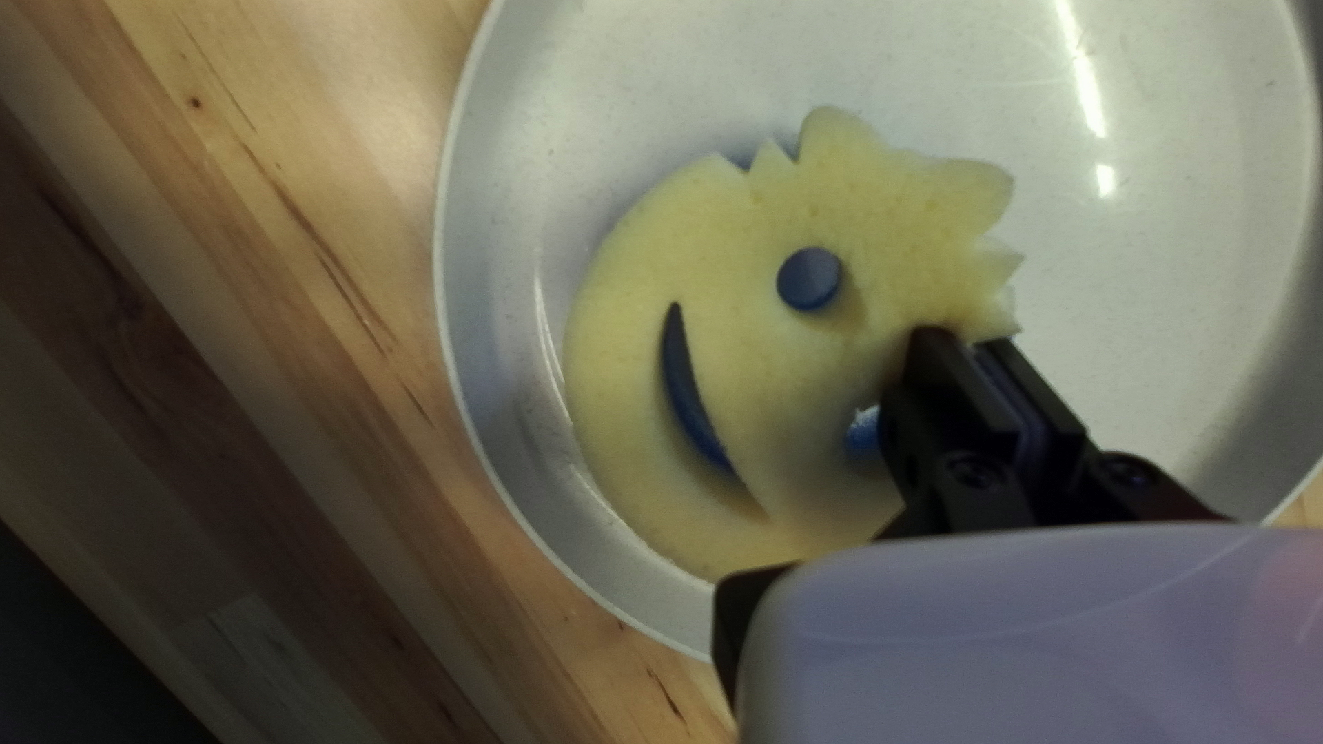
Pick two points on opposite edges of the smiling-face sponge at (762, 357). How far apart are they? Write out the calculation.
Real span ≈ 9.9 cm
Opposite edges: (644, 540), (899, 149)
Span in pixels = √((899 − 644)² + (540 − 149)²) = 467 px
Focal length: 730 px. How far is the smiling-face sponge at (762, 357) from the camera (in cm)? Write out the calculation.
Depth = focal length × real span / span in pixels = 730 × 9.9 / 467 = 15.5 cm
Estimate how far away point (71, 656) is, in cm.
23.5
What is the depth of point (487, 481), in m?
0.22
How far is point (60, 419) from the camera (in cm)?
20.5
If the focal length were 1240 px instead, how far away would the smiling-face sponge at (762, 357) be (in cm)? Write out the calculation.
Depth = focal length × real span / span in pixels = 1240 × 9.9 / 467 = 26.3 cm
